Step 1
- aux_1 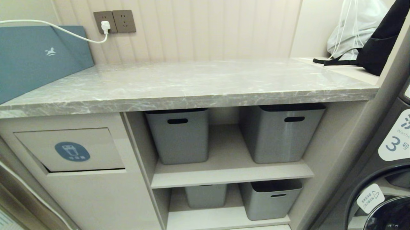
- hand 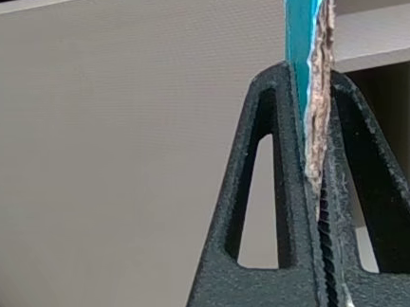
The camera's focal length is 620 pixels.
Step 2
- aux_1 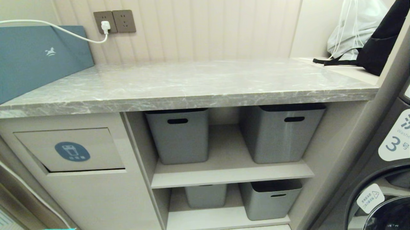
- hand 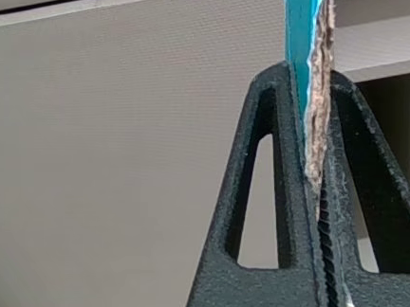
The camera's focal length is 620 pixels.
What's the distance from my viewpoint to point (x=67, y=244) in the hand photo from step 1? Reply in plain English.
From the look of it, point (x=67, y=244) in the hand photo from step 1 is 64.3cm from the camera.
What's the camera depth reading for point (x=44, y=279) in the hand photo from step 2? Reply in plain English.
From where the picture was taken, point (x=44, y=279) in the hand photo from step 2 is about 66.7cm away.
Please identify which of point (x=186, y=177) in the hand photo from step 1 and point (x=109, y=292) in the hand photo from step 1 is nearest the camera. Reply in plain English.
Of point (x=186, y=177) in the hand photo from step 1 and point (x=109, y=292) in the hand photo from step 1, the one in front from the camera's view is point (x=186, y=177) in the hand photo from step 1.
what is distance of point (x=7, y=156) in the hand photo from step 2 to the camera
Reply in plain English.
The estimated depth of point (x=7, y=156) in the hand photo from step 2 from the camera is 54.6cm.
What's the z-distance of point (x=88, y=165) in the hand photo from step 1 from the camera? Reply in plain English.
The scene depth at point (x=88, y=165) in the hand photo from step 1 is 56.8cm.
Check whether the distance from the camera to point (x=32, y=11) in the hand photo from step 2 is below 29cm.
Nope.
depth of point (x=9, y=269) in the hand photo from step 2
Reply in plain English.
Point (x=9, y=269) in the hand photo from step 2 is at a depth of 64.9cm.
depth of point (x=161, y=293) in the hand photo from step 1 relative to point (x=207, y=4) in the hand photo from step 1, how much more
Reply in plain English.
Relative to the camera, point (x=161, y=293) in the hand photo from step 1 is deeper than point (x=207, y=4) in the hand photo from step 1 by 25.9cm.
